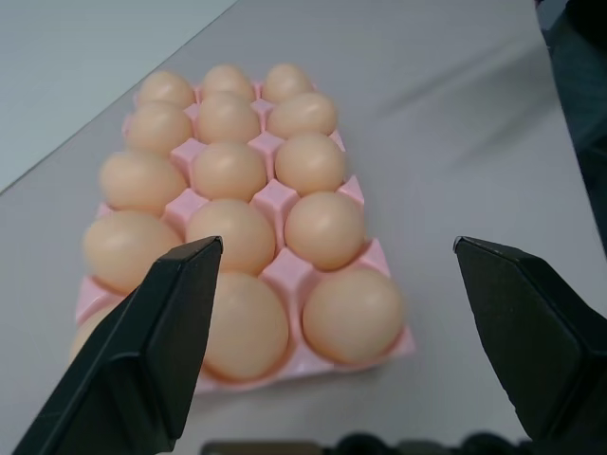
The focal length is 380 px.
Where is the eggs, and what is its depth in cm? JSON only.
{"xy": [325, 227], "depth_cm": 17.3}
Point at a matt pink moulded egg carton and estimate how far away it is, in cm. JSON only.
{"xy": [276, 201], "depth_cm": 19.9}
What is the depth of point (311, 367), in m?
0.15
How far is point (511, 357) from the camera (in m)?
0.08
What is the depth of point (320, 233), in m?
0.17
